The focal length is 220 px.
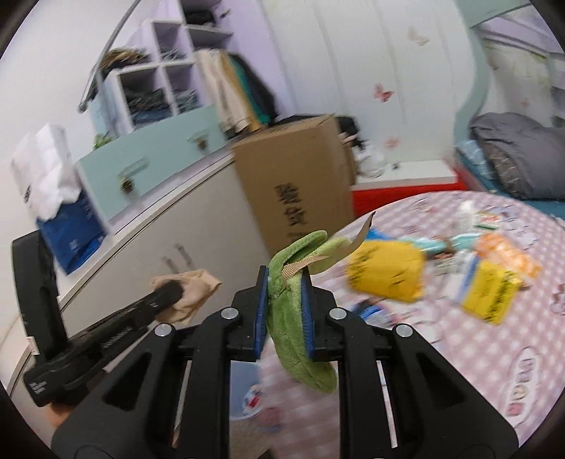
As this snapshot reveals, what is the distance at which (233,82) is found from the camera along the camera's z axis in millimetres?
975

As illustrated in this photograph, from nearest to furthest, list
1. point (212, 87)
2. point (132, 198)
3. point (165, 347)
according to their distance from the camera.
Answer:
point (165, 347) < point (132, 198) < point (212, 87)

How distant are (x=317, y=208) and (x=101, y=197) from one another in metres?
0.862

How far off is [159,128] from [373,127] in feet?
4.111

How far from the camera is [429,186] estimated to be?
103.0cm

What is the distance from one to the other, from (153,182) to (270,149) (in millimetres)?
489

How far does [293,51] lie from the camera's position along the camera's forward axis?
1146 millimetres

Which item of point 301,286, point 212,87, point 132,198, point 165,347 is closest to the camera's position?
point 165,347

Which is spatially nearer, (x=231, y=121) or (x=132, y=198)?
(x=132, y=198)

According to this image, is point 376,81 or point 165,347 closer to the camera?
point 165,347

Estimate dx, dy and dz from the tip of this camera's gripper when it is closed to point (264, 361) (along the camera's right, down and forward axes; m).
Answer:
(-0.023, 0.124, 0.075)

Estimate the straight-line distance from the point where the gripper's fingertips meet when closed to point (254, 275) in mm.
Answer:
1039

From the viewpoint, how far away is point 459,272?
0.203 metres

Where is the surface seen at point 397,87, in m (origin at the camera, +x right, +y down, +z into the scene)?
(0.713, -0.823, 1.059)

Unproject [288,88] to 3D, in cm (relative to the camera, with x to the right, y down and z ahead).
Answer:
(3.1, -86.9, 128.4)

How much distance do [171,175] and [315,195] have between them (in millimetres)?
608

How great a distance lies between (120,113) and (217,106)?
509 mm

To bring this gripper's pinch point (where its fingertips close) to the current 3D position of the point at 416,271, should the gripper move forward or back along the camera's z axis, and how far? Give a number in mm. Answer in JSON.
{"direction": "forward", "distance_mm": 66}

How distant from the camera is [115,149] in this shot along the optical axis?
1.827ft

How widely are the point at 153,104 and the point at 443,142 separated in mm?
1668

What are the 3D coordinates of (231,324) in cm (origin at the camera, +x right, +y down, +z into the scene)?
(-1.9, 3.9, 7.1)

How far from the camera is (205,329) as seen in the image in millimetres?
67

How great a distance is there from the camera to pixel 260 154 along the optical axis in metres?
0.903

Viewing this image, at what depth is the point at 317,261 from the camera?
0.123m

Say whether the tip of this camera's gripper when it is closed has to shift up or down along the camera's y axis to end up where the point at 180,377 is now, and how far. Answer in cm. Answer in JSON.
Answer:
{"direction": "down", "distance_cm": 1.9}

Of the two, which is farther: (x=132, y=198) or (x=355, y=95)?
(x=355, y=95)

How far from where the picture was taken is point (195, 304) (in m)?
0.164
